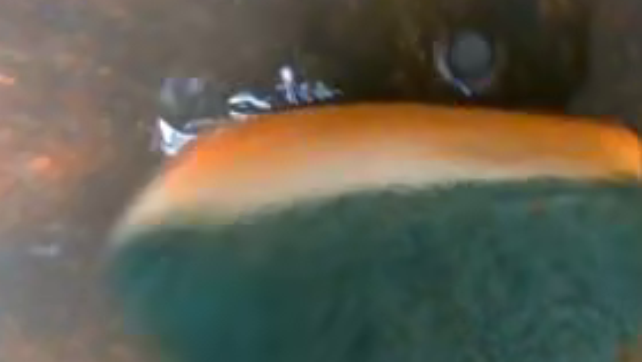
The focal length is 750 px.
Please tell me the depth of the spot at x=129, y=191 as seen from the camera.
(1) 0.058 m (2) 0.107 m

(2)

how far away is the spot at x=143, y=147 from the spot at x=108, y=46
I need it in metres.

0.013 m

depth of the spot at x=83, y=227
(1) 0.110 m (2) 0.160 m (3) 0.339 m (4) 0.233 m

(1)

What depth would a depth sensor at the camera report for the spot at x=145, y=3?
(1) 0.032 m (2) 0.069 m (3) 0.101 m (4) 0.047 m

(3)

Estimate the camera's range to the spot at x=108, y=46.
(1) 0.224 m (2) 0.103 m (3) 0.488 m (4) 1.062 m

(2)

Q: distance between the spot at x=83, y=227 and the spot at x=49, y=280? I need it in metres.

0.010 m

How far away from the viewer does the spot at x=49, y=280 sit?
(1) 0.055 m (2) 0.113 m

(2)

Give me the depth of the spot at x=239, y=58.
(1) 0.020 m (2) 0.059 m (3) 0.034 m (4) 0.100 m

(4)

